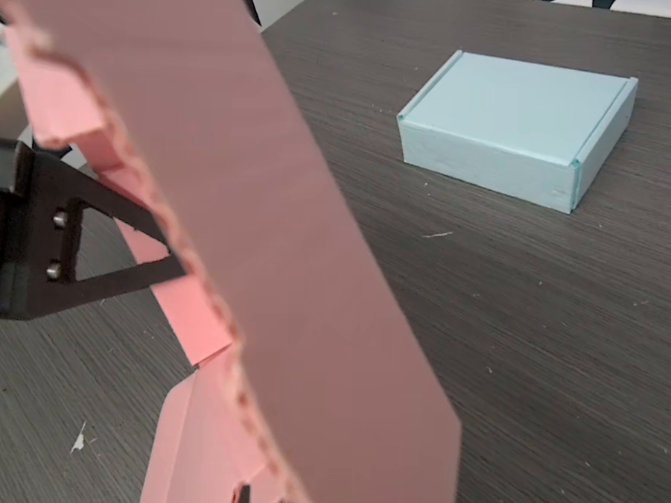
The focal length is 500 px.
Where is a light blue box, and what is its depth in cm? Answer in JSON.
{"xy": [512, 125], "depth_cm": 37.8}
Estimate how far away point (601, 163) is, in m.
0.382
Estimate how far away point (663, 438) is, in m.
0.257
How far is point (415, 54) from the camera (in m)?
0.565
